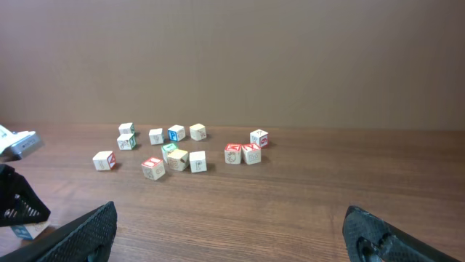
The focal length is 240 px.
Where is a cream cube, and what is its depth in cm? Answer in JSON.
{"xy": [104, 159], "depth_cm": 47.7}
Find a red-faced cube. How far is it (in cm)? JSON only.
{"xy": [152, 164], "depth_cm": 44.0}
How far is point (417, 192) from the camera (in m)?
0.365
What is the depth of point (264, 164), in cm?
46.9
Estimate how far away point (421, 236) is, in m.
0.295
